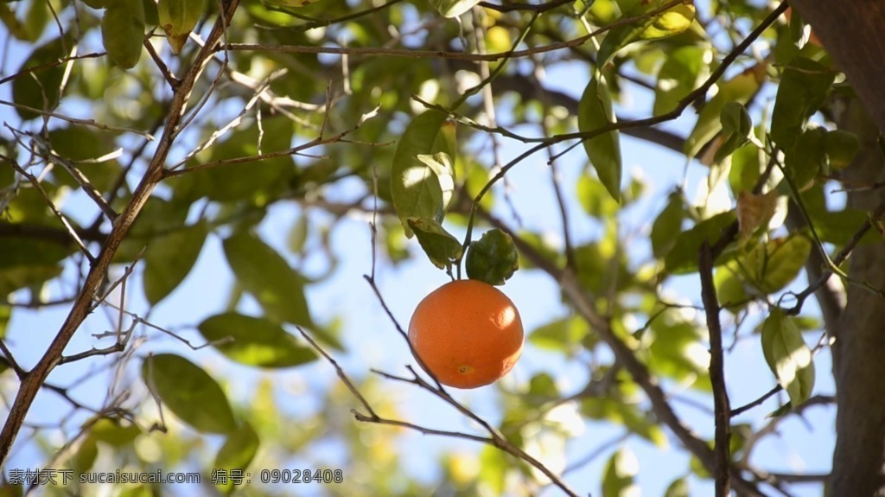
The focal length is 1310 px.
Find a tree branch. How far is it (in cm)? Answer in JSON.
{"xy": [716, 376], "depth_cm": 79.3}
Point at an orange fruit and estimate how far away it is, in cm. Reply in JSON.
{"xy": [467, 334], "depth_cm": 76.5}
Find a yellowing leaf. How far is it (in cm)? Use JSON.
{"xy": [417, 173], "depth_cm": 80.8}
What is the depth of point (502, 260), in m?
0.800
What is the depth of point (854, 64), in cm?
63.3
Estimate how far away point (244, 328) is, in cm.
106.2
